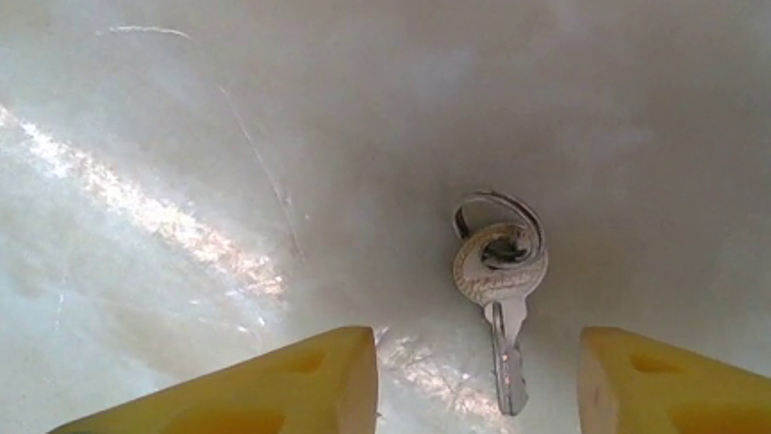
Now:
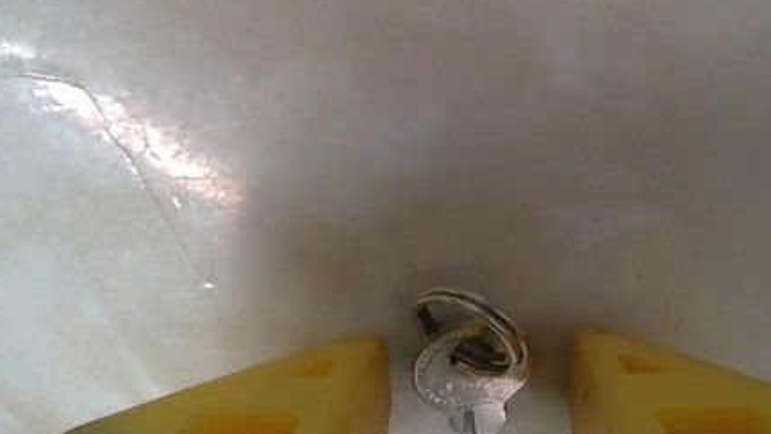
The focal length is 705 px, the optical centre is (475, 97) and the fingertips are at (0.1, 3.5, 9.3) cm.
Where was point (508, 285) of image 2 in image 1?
[527, 195]
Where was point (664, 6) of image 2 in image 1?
out of view
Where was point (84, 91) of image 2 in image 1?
[191, 43]
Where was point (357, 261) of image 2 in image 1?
[406, 179]
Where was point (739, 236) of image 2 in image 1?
[707, 151]
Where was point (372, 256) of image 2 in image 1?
[417, 175]
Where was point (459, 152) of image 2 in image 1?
[486, 87]
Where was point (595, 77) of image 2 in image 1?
[589, 26]
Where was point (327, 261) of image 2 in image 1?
[382, 180]
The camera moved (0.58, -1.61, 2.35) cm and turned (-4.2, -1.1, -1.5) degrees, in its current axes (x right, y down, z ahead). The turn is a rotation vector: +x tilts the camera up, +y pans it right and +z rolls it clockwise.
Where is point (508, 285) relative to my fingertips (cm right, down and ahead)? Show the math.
Same point in image 1: (527, 195)
Lens distortion: small
Corrected for the turn = (527, 195) rotated by (4.2, 1.1, 1.5) degrees = (538, 144)
Shift in y = 144 − 285 = -141 px
Pixels from centre = 144 − 97 = 47 px
Depth = (focal length × move down − pixels from centre × move ahead) / shift = (705 × (-1.61) − 47 × 2.35) / (-141) = (-1135.05 − 110.45) / (-141) = -1245.5 / (-141) = 8.8 cm
Right of the camera = (x − centre x) × depth / focal length = (508 − 475) × 8.8 / 705 = 0.4 cm
Down from the camera = (y − centre y) × depth / focal length = (285 − 97) × 8.8 / 705 = 2.3 cm
Offset = (right, down, depth) − fingertips = (0.4, 2.3, 8.8) − (0.1, 3.5, 9.3) = (0.3, -1.2, -0.5) cm
Would closing now pinch that exact spot? maybe
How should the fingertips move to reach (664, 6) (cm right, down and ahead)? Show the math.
Same point in image 1: out of view, so can't triangulate
Depth ≈ 8.2 cm
Right of the camera = (x − centre x) × depth / focal length = (664 − 475) × 8.2 / 705 = 2.2 cm
Down from the camera = (y − centre y) × depth / focal length = (6 − 97) × 8.2 / 705 = -1.1 cm
Offset = (right, down, depth) − fingertips = (2.2, -1.1, 8.2) − (0.1, 3.5, 9.3) = (2.1, -4.6, -1.1) cm
Would closing now pinch that exact spot? no
